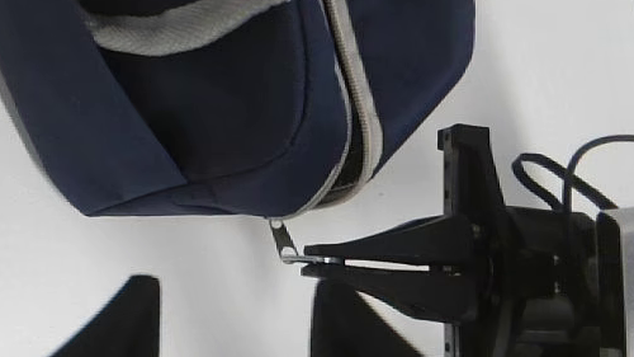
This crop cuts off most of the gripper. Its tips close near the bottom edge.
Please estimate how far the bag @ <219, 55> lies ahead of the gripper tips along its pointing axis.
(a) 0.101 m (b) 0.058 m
a
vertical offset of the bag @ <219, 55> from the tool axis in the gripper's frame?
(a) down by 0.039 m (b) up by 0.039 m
b
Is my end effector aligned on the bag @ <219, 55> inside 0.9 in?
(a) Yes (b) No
b
